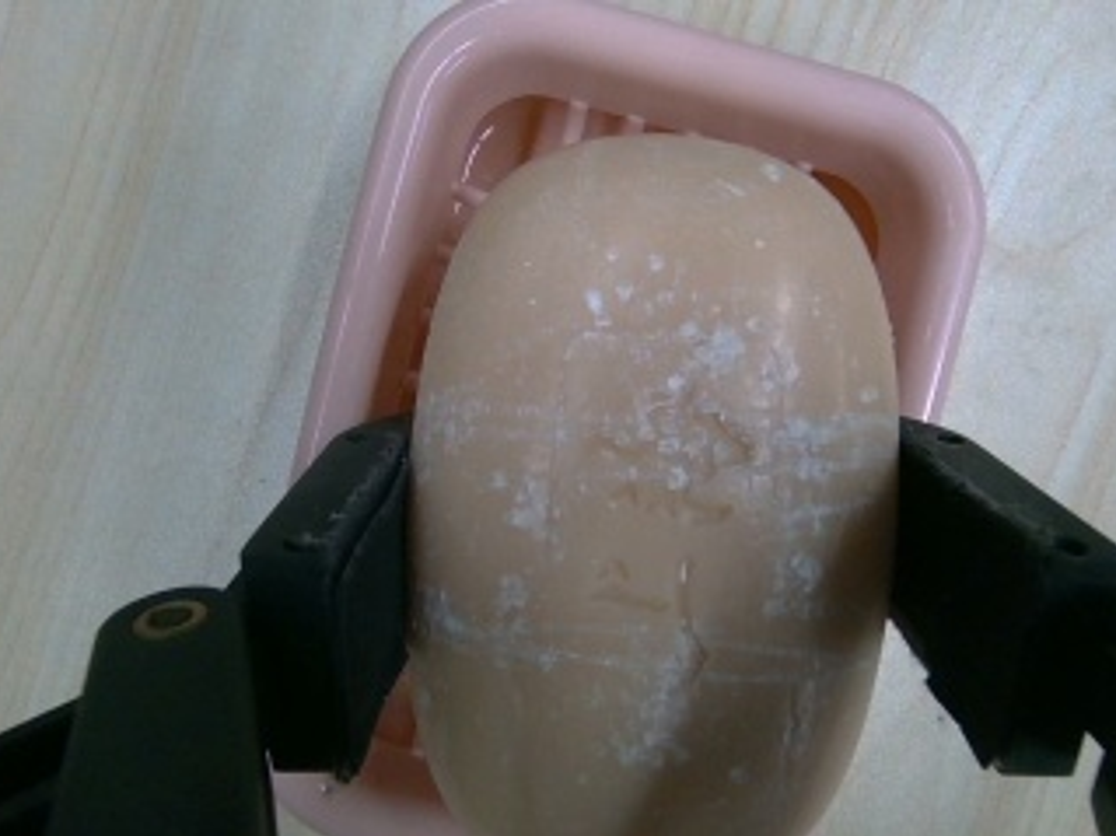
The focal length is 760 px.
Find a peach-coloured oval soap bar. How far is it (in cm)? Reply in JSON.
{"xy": [655, 438], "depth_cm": 7.4}
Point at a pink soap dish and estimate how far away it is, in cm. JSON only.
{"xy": [530, 78], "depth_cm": 10.8}
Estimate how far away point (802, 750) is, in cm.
7.8
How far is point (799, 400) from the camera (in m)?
0.075
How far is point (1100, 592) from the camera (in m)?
0.066
